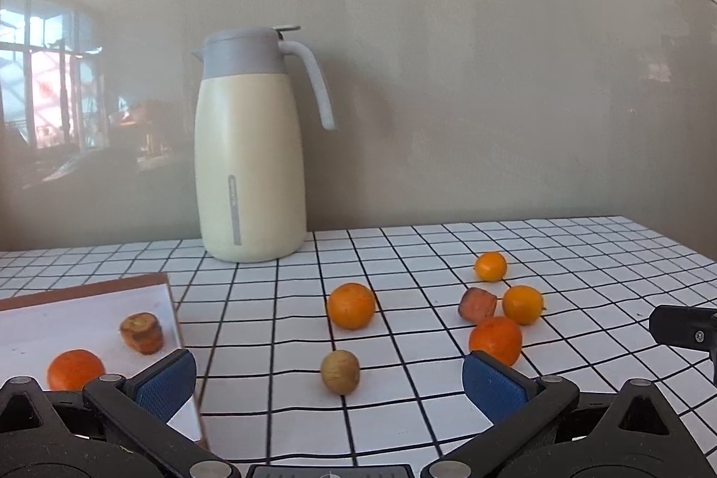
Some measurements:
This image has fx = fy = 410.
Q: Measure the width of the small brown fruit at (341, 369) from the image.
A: 0.024 metres.
